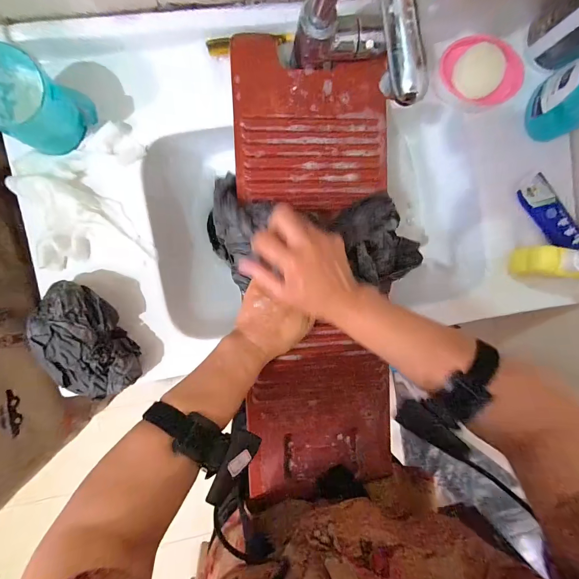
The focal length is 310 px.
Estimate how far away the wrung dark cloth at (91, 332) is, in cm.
38.9
